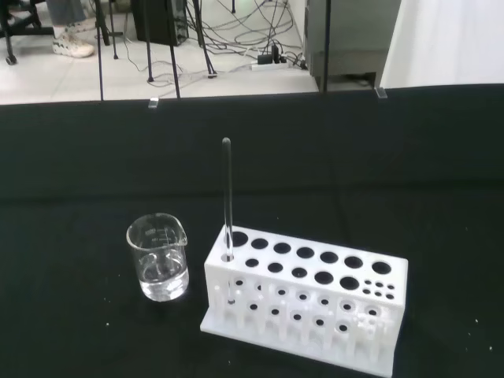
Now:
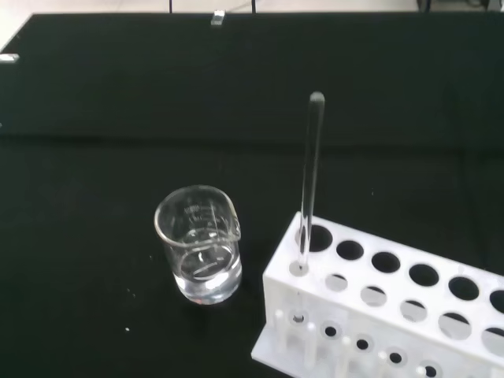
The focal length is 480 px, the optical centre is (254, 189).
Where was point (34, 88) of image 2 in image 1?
[5, 164]
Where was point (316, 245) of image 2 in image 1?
[237, 243]
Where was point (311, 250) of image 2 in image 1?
[234, 245]
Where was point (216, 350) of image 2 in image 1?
[174, 329]
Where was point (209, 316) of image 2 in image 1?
[167, 308]
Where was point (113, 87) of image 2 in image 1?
[72, 159]
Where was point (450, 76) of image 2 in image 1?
[327, 136]
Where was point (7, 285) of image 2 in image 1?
[7, 307]
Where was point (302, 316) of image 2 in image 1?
[233, 299]
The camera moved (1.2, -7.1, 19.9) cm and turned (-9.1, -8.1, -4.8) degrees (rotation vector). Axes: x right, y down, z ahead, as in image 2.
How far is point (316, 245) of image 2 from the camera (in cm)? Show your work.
Same point in image 1: (237, 243)
Lens distortion: small
Corrected for the turn = (237, 243) rotated by (9.1, 8.1, 4.8) degrees = (304, 168)
Disparity in y = 168 − 245 = -77 px
Pixels from centre = 168 − 189 = -21 px
Depth = (focal length × move down − pixels from centre × move ahead) ÷ disparity = (480 × (-7.1) − (-21) × 19.9) ÷ (-77) = (-3408 − (-417.9)) ÷ (-77) = -2990.1 ÷ (-77) = 38.8 cm
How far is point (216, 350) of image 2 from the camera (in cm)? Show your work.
Same point in image 1: (174, 329)
Lens distortion: small
Corrected for the turn = (174, 329) rotated by (9.1, 8.1, 4.8) degrees = (236, 244)
Disparity in y = 244 − 350 = -106 px
Pixels from centre = 244 − 189 = 55 px
Depth = (focal length × move down − pixels from centre × move ahead) ÷ disparity = (480 × (-7.1) − 55 × 19.9) ÷ (-106) = (-3408 − 1094.5) ÷ (-106) = -4502.5 ÷ (-106) = 42.5 cm
